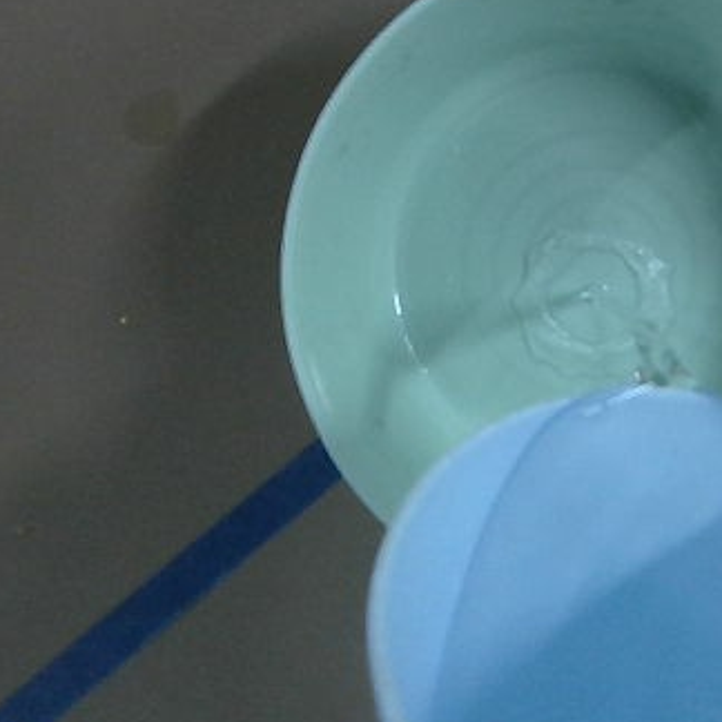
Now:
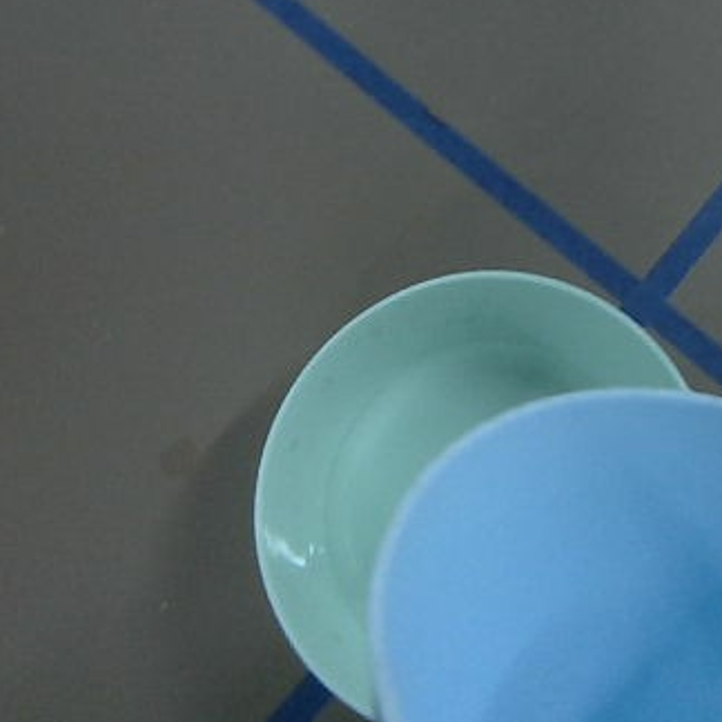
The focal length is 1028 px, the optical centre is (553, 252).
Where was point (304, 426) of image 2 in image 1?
[360, 123]
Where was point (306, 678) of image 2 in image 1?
[313, 445]
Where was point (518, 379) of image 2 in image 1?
[658, 96]
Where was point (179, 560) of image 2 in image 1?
[150, 263]
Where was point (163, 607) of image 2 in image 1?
[125, 322]
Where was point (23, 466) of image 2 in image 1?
out of view
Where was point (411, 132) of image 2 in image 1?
out of view
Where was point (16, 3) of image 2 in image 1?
out of view
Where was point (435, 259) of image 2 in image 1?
out of view
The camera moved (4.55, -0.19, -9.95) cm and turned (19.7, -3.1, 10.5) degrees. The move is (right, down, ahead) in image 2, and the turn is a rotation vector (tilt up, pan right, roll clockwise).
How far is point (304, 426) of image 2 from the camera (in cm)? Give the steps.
Same point in image 1: (360, 123)
Lens distortion: small
Without the rotation = (360, 123) rotated by (-19.7, 3.1, -10.5) degrees = (426, 512)
Shift in x = 426 - 304 = 122 px
Pixels from centre = 426 - 553 = -127 px
Depth = (focal length · move right - pixels from centre · move ahead) / shift = (1028 · 4.55 - (-127) · (-9.95)) / 122 = (4677.4 - 1263.65) / 122 = 3413.75 / 122 = 28.0 cm
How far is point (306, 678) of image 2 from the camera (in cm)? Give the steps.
Same point in image 1: (313, 445)
Lens distortion: small
Without the rotation = (313, 445) rotated by (-19.7, 3.1, -10.5) degrees = (420, 891)
Shift in y = 891 - 678 = 213 px
Pixels from centre = 891 - 252 = 639 px
Depth = (focal length · move down - pixels from centre · move ahead) / shift = (1028 · (-0.19) - 639 · (-9.95)) / 213 = (-195.32 - (-6358.05)) / 213 = 6162.73 / 213 = 28.9 cm
